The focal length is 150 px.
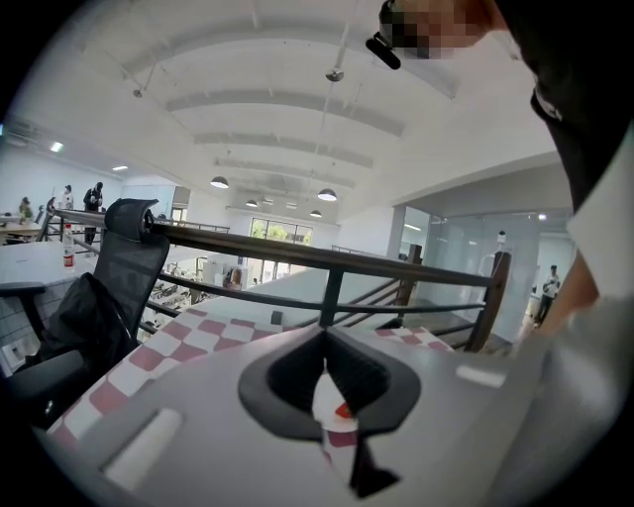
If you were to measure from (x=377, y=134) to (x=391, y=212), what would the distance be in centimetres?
181.3

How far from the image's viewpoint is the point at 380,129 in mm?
2397

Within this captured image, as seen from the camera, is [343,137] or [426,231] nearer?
[343,137]

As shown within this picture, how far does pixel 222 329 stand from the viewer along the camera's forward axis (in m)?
0.390

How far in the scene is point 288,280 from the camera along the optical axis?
2.014 m

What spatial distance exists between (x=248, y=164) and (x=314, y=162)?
224.5 cm

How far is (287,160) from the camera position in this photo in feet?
13.420

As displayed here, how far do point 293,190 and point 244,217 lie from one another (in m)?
2.179

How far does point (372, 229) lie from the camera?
154.72 inches

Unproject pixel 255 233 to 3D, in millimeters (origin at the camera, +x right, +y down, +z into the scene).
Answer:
(-2391, -753, 5251)

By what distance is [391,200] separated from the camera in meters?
2.988

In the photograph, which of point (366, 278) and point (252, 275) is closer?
point (366, 278)

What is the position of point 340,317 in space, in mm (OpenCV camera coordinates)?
(311, 971, 2152)

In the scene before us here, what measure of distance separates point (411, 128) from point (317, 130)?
205.5cm

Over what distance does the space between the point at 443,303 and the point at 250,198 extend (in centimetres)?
708.4

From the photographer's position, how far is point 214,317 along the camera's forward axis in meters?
0.435

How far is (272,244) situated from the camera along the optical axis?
0.533m

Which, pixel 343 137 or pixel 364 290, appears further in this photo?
pixel 343 137

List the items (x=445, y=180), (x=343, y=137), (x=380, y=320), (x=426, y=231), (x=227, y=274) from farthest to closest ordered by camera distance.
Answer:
1. (x=227, y=274)
2. (x=426, y=231)
3. (x=343, y=137)
4. (x=380, y=320)
5. (x=445, y=180)

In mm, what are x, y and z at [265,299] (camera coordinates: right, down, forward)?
(-215, 185, 564)

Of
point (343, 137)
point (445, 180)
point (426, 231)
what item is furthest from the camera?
point (426, 231)

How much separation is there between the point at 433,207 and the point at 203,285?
13.468 ft

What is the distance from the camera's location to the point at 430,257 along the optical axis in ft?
11.856
